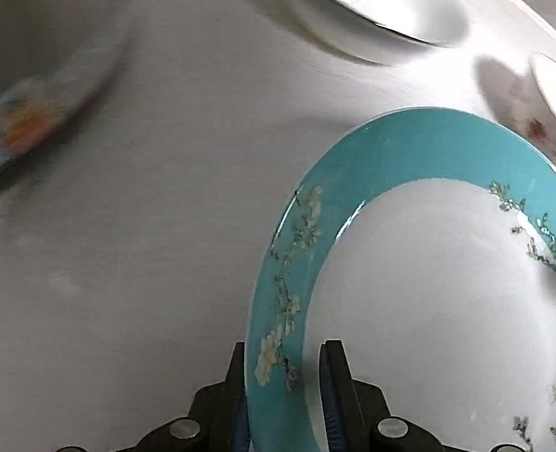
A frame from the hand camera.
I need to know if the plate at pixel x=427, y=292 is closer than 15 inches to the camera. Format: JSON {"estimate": true}
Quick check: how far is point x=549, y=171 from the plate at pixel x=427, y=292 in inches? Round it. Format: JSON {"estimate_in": 4}
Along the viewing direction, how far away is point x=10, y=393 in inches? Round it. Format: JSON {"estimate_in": 5}
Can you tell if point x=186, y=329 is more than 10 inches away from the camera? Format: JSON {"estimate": false}
